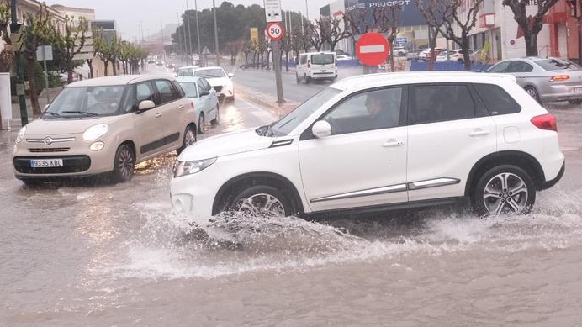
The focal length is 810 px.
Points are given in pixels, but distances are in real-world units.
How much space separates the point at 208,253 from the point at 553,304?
3243 mm

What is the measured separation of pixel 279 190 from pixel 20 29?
1854 centimetres

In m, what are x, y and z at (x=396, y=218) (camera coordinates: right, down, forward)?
(1.10, 0.57, 8.40)

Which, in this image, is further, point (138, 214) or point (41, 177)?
point (41, 177)

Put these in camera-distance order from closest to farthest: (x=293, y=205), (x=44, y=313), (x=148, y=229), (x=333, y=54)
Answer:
1. (x=44, y=313)
2. (x=293, y=205)
3. (x=148, y=229)
4. (x=333, y=54)

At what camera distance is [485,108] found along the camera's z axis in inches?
310

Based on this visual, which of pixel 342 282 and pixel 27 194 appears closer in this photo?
pixel 342 282

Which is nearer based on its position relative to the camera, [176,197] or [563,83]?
[176,197]

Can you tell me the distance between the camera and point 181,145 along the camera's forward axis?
49.4 ft

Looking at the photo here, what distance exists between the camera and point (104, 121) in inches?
485

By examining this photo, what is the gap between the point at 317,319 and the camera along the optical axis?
5610mm

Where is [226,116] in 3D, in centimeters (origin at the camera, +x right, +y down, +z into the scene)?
(-192, -143, 2473)

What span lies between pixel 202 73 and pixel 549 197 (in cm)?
2752

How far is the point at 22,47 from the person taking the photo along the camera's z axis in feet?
99.6

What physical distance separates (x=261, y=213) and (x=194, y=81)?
45.5ft

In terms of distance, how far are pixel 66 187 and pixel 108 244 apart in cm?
421

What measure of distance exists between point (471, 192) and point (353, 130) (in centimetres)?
132

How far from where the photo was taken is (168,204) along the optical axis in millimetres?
10398

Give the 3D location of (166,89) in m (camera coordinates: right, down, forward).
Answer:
(-2.20, -1.33, 14.71)

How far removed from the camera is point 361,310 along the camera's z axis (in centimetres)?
572

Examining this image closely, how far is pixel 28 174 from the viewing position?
1223 centimetres

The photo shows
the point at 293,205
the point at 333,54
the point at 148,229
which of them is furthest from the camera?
the point at 333,54

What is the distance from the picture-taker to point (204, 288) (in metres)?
6.47
